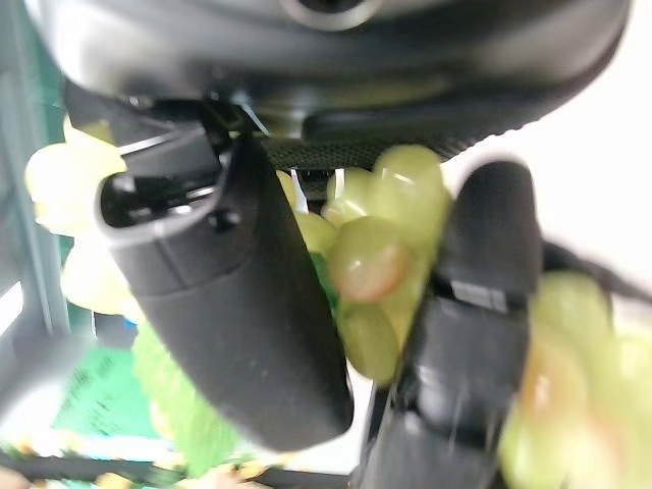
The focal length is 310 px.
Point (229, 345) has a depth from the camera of 0.066 m.
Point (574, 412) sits 0.078 m from the camera.
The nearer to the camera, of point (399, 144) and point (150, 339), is point (399, 144).
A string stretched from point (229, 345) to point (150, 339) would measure 0.042 m.
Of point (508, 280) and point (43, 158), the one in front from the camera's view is point (508, 280).
